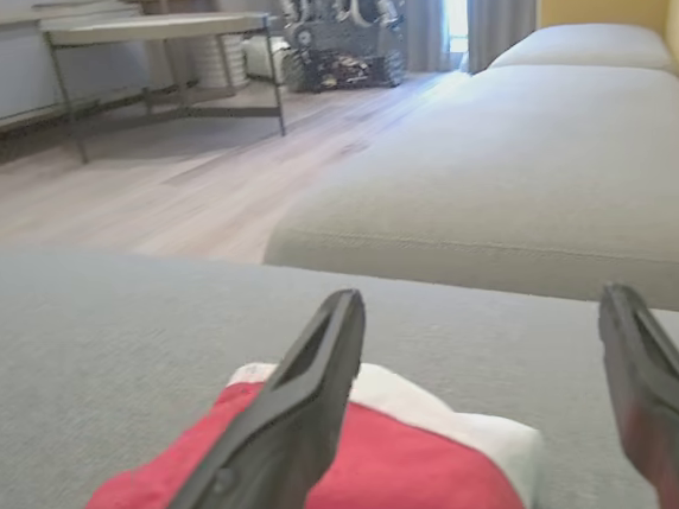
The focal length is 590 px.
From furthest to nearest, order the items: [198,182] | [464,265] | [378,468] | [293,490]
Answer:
[198,182], [464,265], [378,468], [293,490]

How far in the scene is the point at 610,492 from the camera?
226 mm

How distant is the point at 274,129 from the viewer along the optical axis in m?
2.618

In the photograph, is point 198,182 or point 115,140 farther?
point 115,140

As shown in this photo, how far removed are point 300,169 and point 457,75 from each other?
1.996 metres

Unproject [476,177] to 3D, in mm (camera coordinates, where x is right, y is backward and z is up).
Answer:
(161, -679, 92)

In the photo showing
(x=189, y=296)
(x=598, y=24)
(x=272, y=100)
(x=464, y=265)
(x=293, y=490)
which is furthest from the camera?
(x=272, y=100)

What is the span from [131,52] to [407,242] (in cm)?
260.7

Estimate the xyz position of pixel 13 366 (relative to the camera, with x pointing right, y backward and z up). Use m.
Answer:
(-0.193, -0.400, -0.068)

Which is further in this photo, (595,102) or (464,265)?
(595,102)

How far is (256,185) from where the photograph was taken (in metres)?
1.921

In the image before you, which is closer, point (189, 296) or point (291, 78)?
point (189, 296)

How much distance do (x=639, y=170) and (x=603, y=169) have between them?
0.048 m

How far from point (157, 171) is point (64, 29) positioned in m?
0.585

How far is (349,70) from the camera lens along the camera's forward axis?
11.128ft

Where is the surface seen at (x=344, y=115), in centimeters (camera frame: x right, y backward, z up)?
(3.1, -279.8, 64.9)

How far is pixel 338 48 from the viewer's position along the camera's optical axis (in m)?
3.422

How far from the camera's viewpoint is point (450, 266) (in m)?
0.593

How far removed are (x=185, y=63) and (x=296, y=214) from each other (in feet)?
9.733

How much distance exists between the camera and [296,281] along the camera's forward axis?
1.548 ft

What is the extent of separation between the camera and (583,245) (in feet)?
1.788

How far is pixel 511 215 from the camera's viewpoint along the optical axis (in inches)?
23.50

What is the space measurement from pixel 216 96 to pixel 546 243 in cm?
305.4
